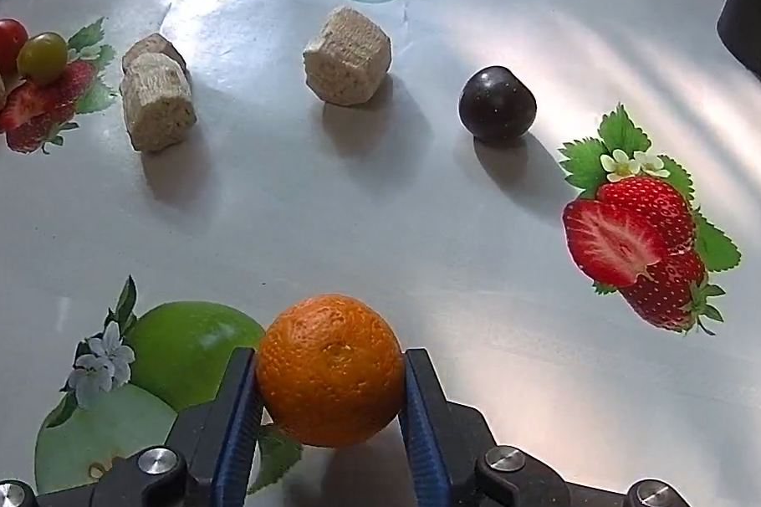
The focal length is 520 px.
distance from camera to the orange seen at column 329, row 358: 4.1 inches
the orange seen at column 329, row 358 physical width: 1.3 inches
